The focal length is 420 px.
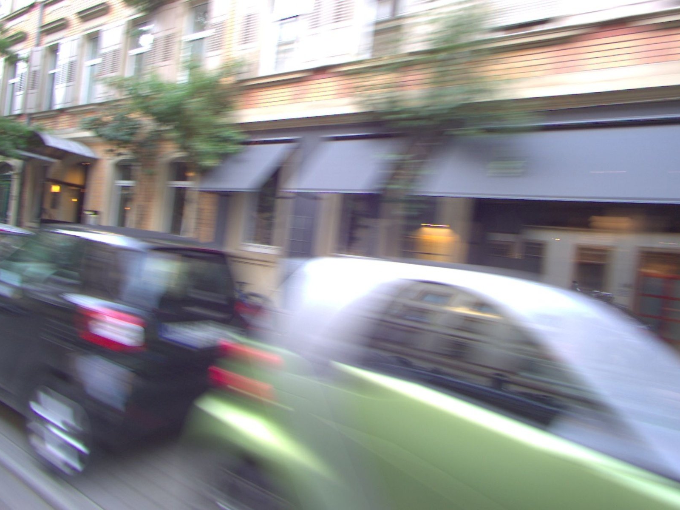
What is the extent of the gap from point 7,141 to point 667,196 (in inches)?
538

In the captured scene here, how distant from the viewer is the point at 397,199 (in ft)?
21.5

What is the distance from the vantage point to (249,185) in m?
7.10

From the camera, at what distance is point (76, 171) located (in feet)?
40.9

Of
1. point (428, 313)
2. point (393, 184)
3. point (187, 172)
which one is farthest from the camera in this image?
point (187, 172)

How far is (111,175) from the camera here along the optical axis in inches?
433

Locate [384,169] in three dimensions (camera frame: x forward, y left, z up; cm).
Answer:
(612, -65, 120)

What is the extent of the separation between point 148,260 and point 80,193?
39.0 ft

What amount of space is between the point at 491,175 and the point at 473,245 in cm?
157

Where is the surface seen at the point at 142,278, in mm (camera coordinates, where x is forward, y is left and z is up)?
(2686, 1267, -144)

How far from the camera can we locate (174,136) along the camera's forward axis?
7.79 meters

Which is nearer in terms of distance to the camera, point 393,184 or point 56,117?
point 393,184

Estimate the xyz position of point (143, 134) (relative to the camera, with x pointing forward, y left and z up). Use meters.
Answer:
(7.97, 3.70, 2.18)

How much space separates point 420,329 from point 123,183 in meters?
10.5

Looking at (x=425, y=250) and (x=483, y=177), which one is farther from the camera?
(x=425, y=250)

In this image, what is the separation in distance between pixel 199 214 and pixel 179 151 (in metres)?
1.35

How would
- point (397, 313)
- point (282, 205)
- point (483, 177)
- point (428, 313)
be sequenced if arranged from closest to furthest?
1. point (428, 313)
2. point (397, 313)
3. point (483, 177)
4. point (282, 205)

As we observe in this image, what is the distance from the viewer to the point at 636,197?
4.24 metres

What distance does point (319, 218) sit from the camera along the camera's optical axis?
7.38 m

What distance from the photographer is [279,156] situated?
747 centimetres

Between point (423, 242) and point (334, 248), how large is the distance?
68.5 inches

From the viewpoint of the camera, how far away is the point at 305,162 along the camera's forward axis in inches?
299

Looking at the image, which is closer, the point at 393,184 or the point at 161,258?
the point at 161,258
